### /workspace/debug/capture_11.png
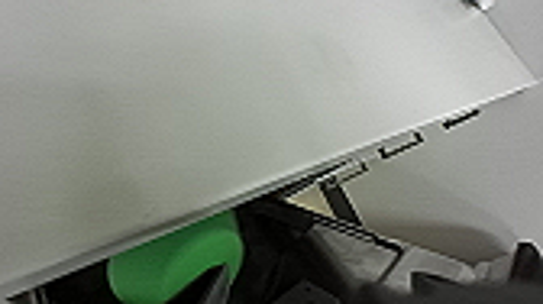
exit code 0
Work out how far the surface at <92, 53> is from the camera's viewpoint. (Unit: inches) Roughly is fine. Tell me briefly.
Around 7 inches.
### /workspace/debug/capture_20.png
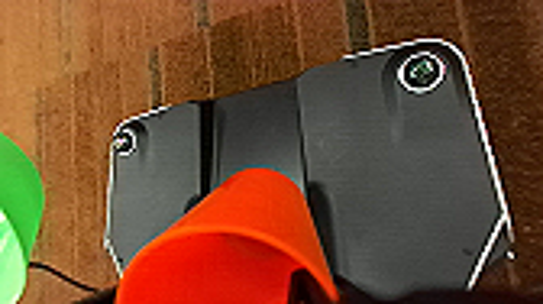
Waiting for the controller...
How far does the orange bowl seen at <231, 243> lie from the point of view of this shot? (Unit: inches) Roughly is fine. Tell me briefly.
It's about 5 inches away.
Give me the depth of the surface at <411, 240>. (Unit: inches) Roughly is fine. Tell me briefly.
16 inches, roughly.
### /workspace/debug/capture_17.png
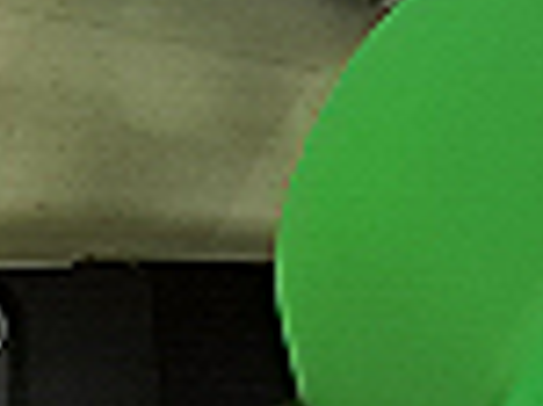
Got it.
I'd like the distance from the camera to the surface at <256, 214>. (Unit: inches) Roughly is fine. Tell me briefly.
It's roughly 42 inches from the lens.
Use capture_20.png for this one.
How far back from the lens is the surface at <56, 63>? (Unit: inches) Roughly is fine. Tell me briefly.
Approximately 43 inches.
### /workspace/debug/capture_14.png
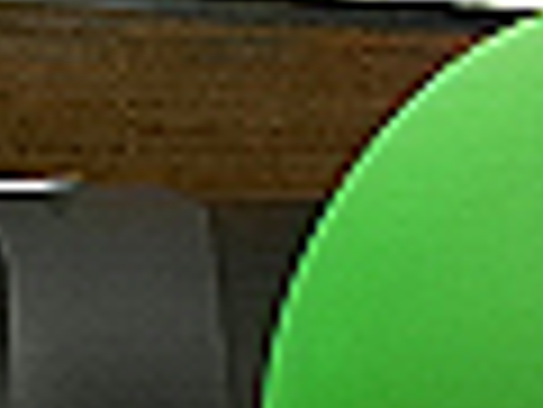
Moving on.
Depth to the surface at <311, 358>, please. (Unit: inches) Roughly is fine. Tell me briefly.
6 inches.
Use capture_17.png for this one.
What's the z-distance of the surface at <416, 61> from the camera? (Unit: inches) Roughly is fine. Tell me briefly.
I'd say 5 inches.
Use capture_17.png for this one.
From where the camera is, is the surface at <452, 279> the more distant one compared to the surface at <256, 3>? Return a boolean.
False
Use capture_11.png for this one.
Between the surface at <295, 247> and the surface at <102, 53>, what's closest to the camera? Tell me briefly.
The surface at <102, 53> is closer to the camera.
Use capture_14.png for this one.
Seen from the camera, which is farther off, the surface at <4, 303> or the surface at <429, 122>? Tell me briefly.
The surface at <4, 303> is further.
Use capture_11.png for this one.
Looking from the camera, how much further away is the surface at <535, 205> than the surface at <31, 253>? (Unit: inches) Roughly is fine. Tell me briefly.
Estimated 24 inches.
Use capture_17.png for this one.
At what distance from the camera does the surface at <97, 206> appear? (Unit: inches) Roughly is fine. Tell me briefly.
36 inches.
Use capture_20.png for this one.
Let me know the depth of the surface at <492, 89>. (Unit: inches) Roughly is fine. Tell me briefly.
It's roughly 23 inches from the lens.
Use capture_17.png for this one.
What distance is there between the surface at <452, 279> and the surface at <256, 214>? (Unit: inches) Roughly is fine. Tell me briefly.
Close to 39 inches.
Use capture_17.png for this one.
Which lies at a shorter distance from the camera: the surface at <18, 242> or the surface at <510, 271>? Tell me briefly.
The surface at <510, 271> is closer to the camera.
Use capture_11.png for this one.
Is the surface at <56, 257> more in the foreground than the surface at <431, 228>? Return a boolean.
True
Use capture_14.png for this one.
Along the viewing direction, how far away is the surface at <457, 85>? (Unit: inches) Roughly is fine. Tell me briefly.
That's 6 inches.
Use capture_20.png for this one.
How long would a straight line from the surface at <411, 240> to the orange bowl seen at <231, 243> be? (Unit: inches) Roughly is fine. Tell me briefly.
Estimated: 14 inches.
